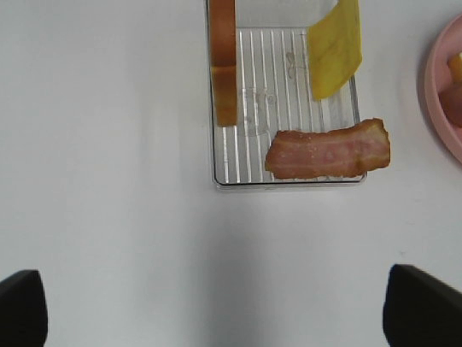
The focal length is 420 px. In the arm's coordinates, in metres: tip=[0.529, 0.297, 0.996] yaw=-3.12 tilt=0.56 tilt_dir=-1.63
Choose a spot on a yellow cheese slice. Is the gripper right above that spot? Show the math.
Yellow cheese slice: pixel (335, 36)
Where the gripper would land: (192, 277)
Offset right in the picture ≈ 0.129 m
Offset up in the picture ≈ 0.227 m
Picture right, in the arm's axes = (cos(yaw), sin(yaw)) = (cos(-3.12), sin(-3.12)) = (-1.000, -0.022)
Picture up, in the arm's axes = (-sin(yaw), cos(yaw)) = (0.022, -1.000)
Move = offset right × picture right + offset up × picture up = 0.129 × (-1.000, -0.022) + 0.227 × (0.022, -1.000) = (-0.124, -0.230) m
Target = tip + move = (0.529, 0.297) + (-0.124, -0.230) = (0.405, 0.067) m
Distance to move = √((-0.124)² + (-0.230)²) = 0.261 m
Lined up (within 0.02 m)? 0.261 ≥ 0.02, so no
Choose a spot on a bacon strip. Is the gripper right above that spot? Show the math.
Bacon strip: pixel (356, 149)
Where the gripper would land: (192, 277)
Offset right in the picture ≈ 0.138 m
Offset up in the picture ≈ 0.112 m
Picture right, in the arm's axes = (cos(yaw), sin(yaw)) = (cos(-3.12), sin(-3.12)) = (-1.000, -0.022)
Picture up, in the arm's axes = (-sin(yaw), cos(yaw)) = (0.022, -1.000)
Move = offset right × picture right + offset up × picture up = 0.138 × (-1.000, -0.022) + 0.112 × (0.022, -1.000) = (-0.136, -0.115) m
Target = tip + move = (0.529, 0.297) + (-0.136, -0.115) = (0.393, 0.182) m
Distance to move = √((-0.136)² + (-0.115)²) = 0.178 m
Lined up (within 0.02 m)? 0.178 ≥ 0.02, so no
